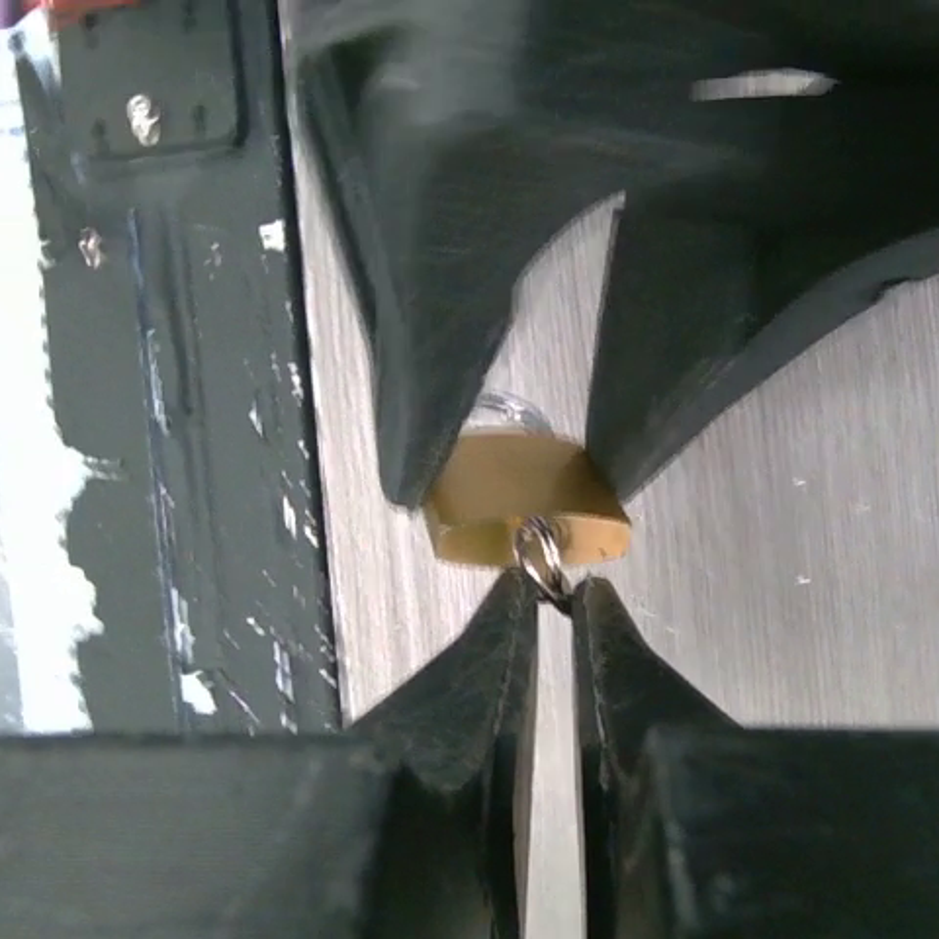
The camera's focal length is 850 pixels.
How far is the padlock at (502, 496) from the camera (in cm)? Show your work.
Real span ≈ 3.4 cm
Opposite edges: (429, 496), (615, 496)
Span in the image = 615 - 429 = 186 px
Depth = focal length * real span / span in the image = 850 * 3.4 / 186 = 15.5 cm
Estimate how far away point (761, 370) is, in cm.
13.3
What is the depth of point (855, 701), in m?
0.29
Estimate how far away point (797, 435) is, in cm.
29.4
